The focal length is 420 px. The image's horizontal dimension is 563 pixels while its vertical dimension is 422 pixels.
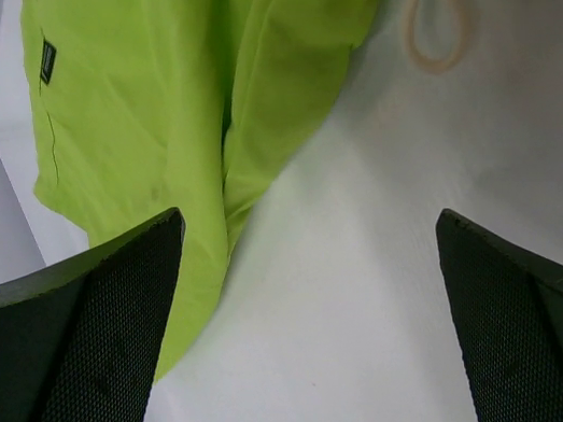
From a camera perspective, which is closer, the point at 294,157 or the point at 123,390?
the point at 123,390

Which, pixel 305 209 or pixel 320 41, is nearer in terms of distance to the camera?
pixel 320 41

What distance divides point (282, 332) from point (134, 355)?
0.620ft

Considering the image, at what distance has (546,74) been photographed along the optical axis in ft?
0.44

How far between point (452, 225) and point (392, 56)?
0.09 meters

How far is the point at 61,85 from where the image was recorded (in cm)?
37.2

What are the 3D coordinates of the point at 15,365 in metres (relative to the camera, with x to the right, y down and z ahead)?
(-0.040, 0.024, 0.066)

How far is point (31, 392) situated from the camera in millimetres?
69

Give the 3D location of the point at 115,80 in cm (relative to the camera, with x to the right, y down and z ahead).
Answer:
(-12.2, -9.7, 31.2)

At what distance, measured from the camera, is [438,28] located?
0.513 ft

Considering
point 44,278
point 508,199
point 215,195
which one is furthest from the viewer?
point 215,195

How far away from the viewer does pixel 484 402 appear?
9.9 cm

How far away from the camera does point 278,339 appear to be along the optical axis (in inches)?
11.31

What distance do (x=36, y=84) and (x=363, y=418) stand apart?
0.41m

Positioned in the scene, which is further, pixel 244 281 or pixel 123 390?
pixel 244 281

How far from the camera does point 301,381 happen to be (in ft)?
0.92

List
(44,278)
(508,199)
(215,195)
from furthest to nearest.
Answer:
(215,195) → (508,199) → (44,278)

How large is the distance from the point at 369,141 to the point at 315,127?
0.086 feet

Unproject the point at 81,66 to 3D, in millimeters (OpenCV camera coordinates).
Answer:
(-157, -114, 333)

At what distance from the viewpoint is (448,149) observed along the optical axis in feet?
0.54

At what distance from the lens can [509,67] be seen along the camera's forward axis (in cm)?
14.1

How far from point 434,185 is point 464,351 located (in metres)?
0.08

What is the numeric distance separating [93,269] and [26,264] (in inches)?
34.28
